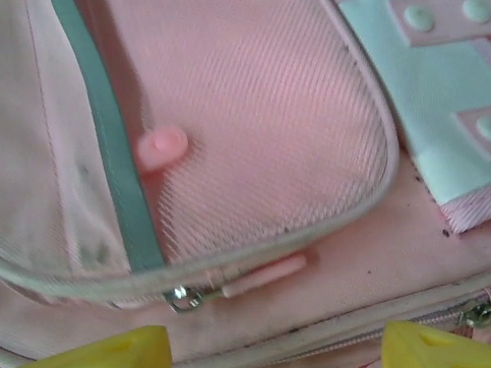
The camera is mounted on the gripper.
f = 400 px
(1) Is the round pink snap found on the right side of the jaws from the camera's view?
Solution: No.
(2) Up or down, and how much, to bring the fingers in line with the round pink snap in the wrist camera picture?
Solution: 2.6 cm up.
